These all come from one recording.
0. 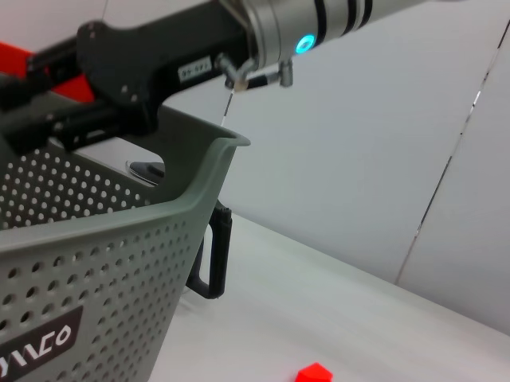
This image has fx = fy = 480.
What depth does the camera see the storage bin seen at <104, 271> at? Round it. Roughly 22 cm.
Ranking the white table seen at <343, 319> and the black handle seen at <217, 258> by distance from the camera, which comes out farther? That's the white table.
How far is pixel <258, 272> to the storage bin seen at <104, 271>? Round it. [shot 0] Estimated: 45 cm.
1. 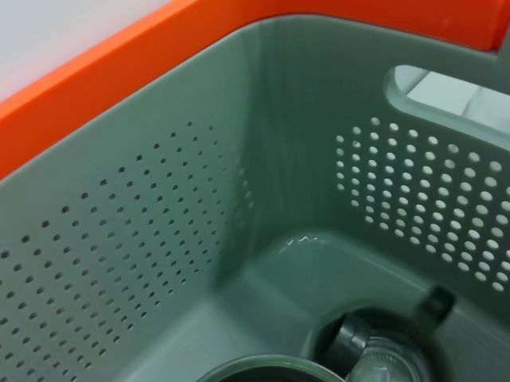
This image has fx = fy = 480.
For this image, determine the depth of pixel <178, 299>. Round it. Close to 31 cm.
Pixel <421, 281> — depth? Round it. About 31 cm from the camera.
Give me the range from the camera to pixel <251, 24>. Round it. 23 cm from the camera.
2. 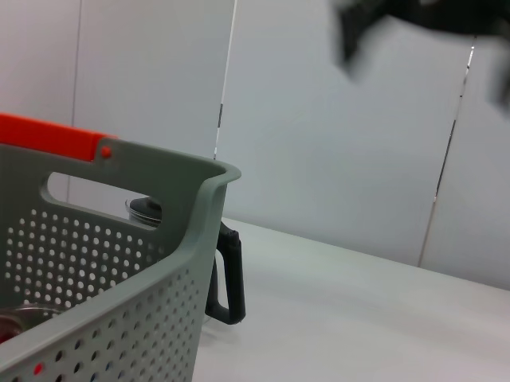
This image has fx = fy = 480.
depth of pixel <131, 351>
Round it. About 23 cm from the camera.
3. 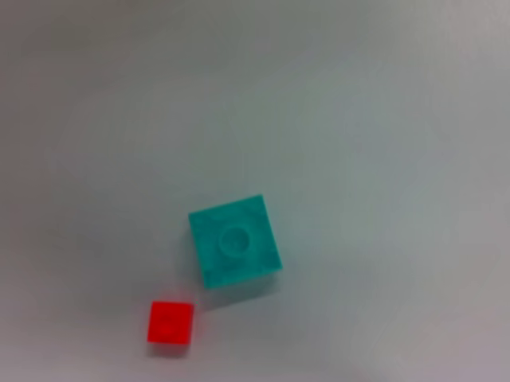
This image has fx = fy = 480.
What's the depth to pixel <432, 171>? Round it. I'd estimate 22 cm.
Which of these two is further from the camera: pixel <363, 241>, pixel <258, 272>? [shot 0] Pixel <363, 241> is the farther one.
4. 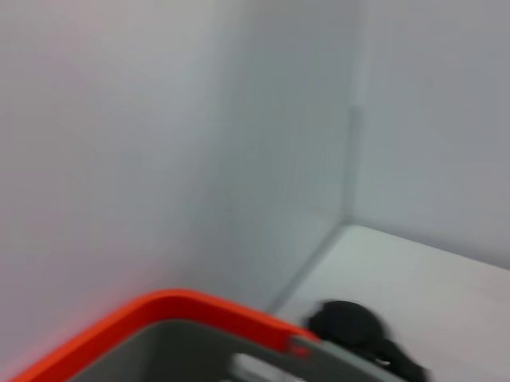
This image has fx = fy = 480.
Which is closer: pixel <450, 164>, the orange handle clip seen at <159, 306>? The orange handle clip seen at <159, 306> is the nearer one.
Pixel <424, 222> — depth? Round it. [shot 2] I'd say 80 cm.
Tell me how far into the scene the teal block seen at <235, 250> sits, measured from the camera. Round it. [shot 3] I'd estimate 20 cm.
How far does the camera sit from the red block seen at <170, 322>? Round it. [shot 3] Its depth is about 20 cm.
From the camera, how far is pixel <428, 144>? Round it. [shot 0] Roughly 79 cm.
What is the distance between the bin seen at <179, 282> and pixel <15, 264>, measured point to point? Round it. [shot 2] That's roughly 21 cm.
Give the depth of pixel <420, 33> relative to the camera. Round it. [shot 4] Roughly 69 cm from the viewpoint.
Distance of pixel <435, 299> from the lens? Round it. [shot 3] It's about 20 cm away.
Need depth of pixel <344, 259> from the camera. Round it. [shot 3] 21 cm.
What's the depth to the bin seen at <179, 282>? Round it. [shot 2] About 27 cm.
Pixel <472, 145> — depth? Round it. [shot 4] Pixel <472, 145> sits about 72 cm away.
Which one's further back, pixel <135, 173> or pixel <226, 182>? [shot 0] Pixel <226, 182> is further away.
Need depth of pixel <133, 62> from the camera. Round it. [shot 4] Maybe 35 cm.
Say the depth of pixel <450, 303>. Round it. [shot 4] It's about 69 cm away.
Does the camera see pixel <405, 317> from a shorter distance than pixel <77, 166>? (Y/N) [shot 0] N
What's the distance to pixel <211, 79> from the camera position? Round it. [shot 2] 82 cm from the camera.
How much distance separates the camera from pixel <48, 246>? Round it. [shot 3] Around 21 cm.
